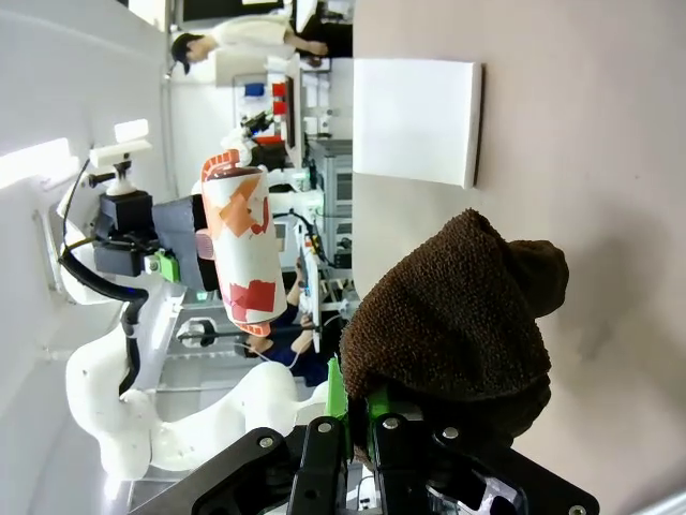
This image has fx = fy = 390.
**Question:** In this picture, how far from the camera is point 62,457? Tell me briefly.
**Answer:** The estimated depth of point 62,457 from the camera is 1.86m.

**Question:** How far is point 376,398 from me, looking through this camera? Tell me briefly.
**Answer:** From the viewpoint of this photo, point 376,398 is 0.11m away.

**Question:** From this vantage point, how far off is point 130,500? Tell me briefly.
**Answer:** Measured from the camera, point 130,500 is 2.58m away.

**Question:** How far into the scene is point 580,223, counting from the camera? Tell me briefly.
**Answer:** The estimated depth of point 580,223 from the camera is 0.20m.

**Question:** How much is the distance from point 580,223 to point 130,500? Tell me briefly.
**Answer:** Point 130,500 lies at a distance from point 580,223 of about 3.70m.

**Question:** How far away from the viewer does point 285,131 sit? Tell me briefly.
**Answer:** Point 285,131 sits 2.16m from the camera.

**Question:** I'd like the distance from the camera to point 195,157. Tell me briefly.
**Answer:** Along the camera's viewing axis, point 195,157 is 5.40m out.

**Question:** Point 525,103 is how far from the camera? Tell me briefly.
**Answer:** Looking through the camera, point 525,103 is about 0.24m away.

